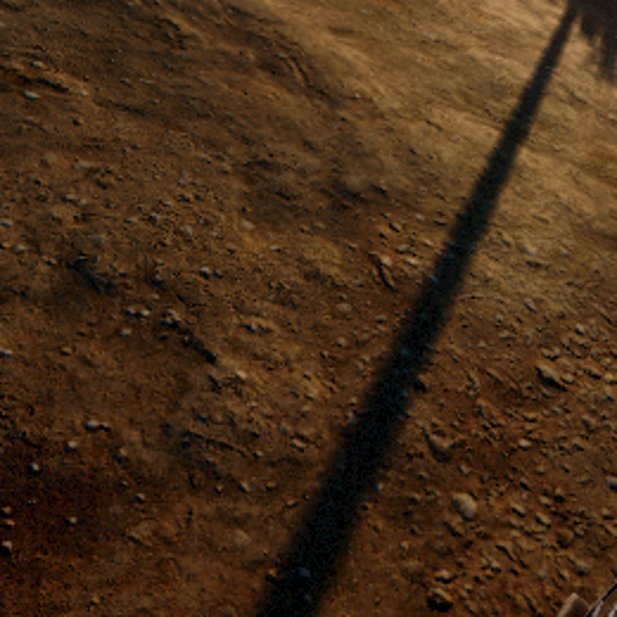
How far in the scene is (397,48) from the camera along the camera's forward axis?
886cm

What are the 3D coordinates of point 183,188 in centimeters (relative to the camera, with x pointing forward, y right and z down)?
(584, -85, -90)

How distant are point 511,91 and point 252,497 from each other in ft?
21.8

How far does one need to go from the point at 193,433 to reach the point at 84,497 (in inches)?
23.9

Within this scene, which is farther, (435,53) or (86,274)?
(435,53)

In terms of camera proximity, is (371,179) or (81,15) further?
(81,15)

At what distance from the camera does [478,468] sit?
466 centimetres

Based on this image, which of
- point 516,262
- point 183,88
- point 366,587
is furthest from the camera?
point 183,88

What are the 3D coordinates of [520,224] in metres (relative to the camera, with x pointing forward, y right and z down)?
(6.80, 1.99, -0.79)

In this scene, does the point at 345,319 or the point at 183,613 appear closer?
the point at 183,613

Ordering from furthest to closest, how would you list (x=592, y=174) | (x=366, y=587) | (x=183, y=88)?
(x=592, y=174), (x=183, y=88), (x=366, y=587)

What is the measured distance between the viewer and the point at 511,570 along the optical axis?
4162 millimetres

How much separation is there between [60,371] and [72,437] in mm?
436

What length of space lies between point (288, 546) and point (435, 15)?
8.23 metres

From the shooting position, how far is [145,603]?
12.1ft

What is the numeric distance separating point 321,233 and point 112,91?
214 centimetres

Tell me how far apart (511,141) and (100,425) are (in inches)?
218

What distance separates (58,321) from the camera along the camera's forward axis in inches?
185

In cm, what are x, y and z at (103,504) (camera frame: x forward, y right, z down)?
(399, -91, 90)

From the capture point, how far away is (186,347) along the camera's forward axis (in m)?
4.80

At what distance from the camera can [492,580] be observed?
13.5ft

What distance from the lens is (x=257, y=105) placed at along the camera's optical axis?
6974 millimetres

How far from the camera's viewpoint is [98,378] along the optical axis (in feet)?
14.7
